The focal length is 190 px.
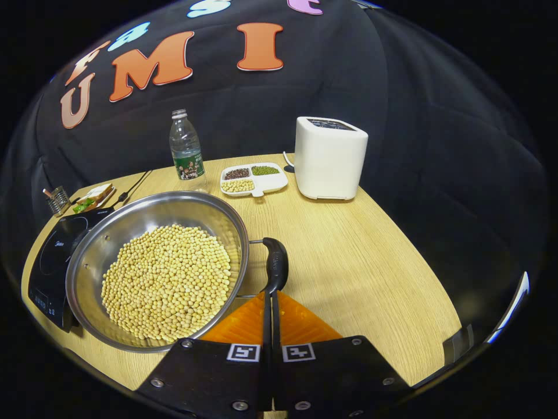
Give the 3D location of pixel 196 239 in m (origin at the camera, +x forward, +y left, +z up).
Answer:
(0.273, 0.131, -0.054)

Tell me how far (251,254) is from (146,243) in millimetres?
185

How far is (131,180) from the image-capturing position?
533mm

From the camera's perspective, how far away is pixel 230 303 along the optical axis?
5.25 inches

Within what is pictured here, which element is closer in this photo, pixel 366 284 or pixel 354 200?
pixel 366 284

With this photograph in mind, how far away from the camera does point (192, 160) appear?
0.346 m

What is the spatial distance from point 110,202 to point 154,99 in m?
0.466

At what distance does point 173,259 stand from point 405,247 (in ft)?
1.267

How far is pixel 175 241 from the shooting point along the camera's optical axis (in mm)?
265

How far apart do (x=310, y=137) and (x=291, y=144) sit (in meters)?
0.443

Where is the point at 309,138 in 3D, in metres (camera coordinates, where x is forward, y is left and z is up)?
(0.314, -0.057, 0.147)

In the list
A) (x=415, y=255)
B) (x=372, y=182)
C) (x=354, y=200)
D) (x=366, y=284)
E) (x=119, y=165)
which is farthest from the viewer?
(x=372, y=182)

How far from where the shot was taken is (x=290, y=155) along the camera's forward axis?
650 mm

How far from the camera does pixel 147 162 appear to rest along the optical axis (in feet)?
2.044

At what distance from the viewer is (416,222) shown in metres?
0.649

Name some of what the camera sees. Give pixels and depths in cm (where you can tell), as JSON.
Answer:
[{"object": "water bottle", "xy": [185, 145]}, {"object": "white appliance", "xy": [330, 157], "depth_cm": 32.3}, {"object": "steel pot", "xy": [128, 218], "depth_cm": 25.6}, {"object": "black induction cooktop", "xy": [49, 258]}]

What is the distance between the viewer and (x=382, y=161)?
734mm

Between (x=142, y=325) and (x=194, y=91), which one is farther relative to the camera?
(x=194, y=91)
